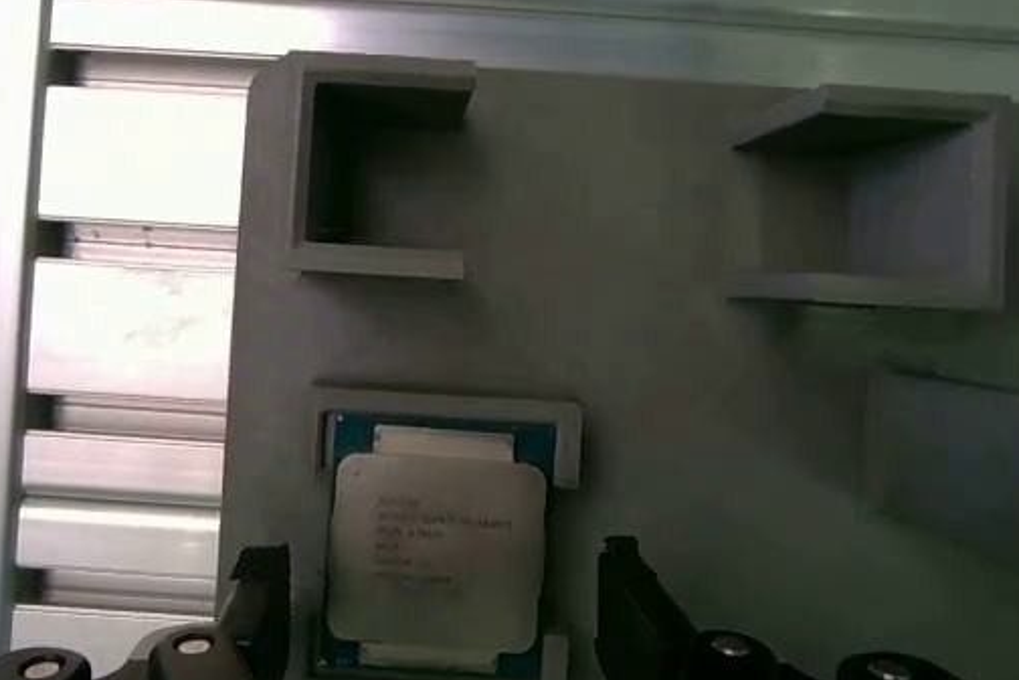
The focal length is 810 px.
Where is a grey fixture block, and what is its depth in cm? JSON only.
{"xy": [868, 193], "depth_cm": 16.9}
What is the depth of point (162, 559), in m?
0.183
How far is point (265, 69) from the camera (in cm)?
18.1
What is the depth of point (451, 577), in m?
0.161
